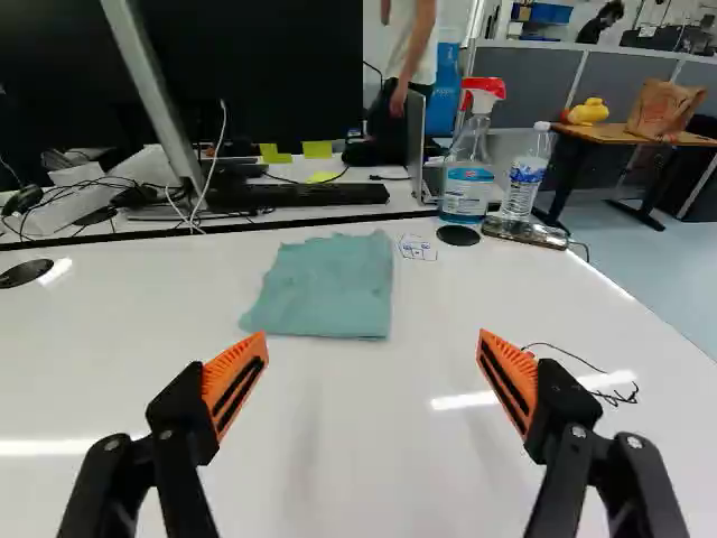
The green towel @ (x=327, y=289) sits 0.41 m from the camera.
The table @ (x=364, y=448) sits 0.24 m from the camera.
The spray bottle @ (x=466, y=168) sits 0.54 m from the camera.
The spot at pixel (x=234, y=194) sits 0.66 m from the camera.
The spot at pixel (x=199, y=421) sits 0.11 m from the camera.
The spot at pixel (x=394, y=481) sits 0.23 m from the camera.
